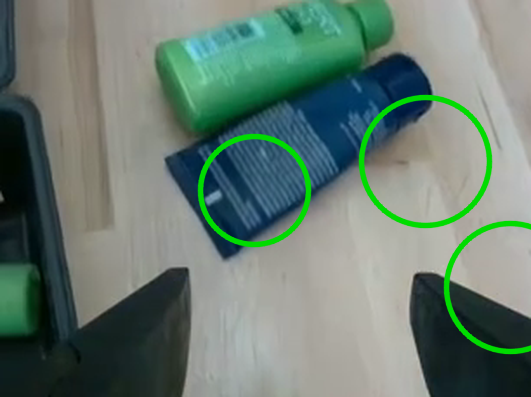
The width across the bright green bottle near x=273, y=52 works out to 4 centimeters.
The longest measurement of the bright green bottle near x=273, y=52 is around 10 centimeters.
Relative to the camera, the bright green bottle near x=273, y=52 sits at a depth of 22 centimeters.
